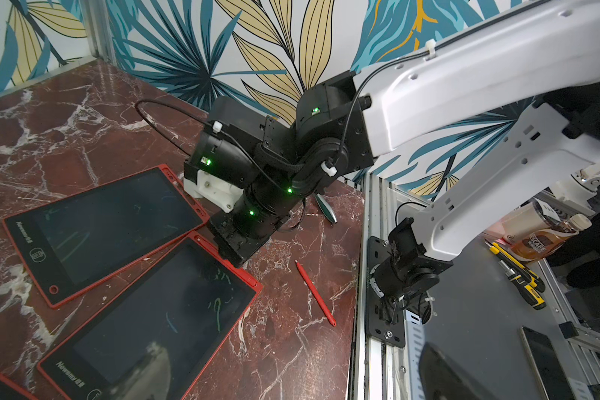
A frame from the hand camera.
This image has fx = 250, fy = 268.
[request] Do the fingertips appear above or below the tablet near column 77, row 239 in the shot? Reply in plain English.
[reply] In the shot, the fingertips are below the tablet near column 77, row 239.
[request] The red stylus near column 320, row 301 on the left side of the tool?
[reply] no
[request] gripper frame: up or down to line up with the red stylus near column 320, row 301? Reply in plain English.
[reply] In the gripper's frame, the vertical direction toward the red stylus near column 320, row 301 is down.
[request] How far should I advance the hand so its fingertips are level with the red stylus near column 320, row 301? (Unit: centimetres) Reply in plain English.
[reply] Only counting the approach direction, the red stylus near column 320, row 301 is forward of the fingertip plane by 24.9 cm.
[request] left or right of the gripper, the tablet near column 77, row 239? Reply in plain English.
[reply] The tablet near column 77, row 239 lies to the gripper's left.
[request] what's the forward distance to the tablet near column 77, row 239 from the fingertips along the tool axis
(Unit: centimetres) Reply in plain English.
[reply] The approach-axis offset between the TCP and the tablet near column 77, row 239 is 23.3 cm.
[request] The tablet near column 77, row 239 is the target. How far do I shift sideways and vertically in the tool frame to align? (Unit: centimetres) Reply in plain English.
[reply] In the tool frame, pointing the fingers straight at the tablet near column 77, row 239 calls for a shift of 29.9 cm to the left and 10.3 cm down.
